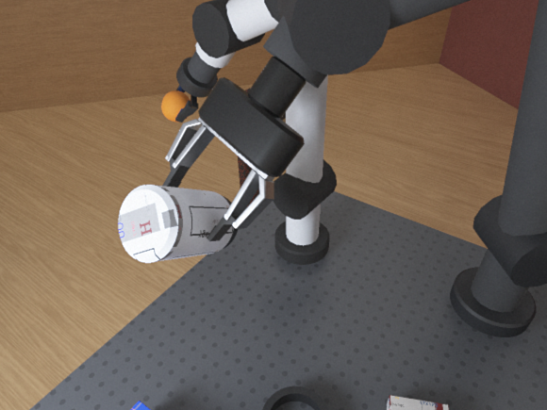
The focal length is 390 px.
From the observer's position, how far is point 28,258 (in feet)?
6.920

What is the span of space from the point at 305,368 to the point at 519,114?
0.462m

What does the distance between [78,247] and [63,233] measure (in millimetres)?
175

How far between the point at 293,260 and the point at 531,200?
0.415 metres

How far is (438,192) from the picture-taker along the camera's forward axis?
8.171 feet

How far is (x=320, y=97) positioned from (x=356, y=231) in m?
0.360

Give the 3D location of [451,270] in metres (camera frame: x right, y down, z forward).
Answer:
(0.346, 0.128, 0.765)

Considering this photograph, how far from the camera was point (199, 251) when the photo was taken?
486 mm

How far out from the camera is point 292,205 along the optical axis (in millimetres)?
704

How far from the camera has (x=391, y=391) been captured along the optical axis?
0.585 meters

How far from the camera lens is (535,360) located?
2.028 feet

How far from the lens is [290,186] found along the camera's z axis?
68.4cm

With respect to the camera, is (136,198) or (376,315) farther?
(376,315)

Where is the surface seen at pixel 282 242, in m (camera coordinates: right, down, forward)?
(0.018, 0.075, 0.786)

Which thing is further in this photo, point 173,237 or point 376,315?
point 376,315

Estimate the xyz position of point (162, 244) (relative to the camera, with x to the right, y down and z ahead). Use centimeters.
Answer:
(-11.8, 4.2, 42.4)

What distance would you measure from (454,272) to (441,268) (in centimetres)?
2.3

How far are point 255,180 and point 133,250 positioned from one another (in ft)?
0.513

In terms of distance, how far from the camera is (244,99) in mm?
438

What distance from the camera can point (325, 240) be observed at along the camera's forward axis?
78.8 cm
